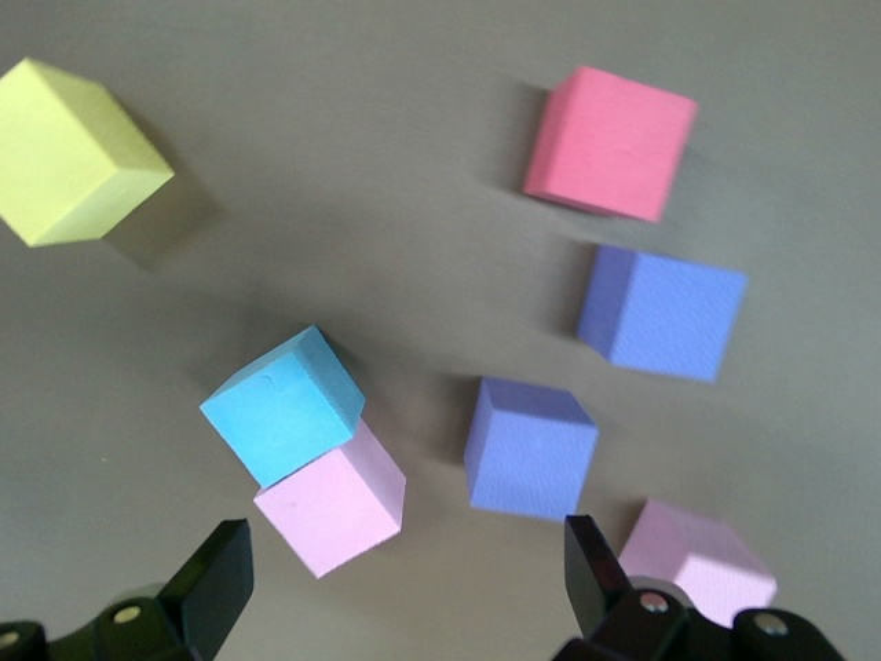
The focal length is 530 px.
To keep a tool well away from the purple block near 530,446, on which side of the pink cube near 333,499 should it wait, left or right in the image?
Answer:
left
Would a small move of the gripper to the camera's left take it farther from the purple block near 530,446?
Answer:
yes
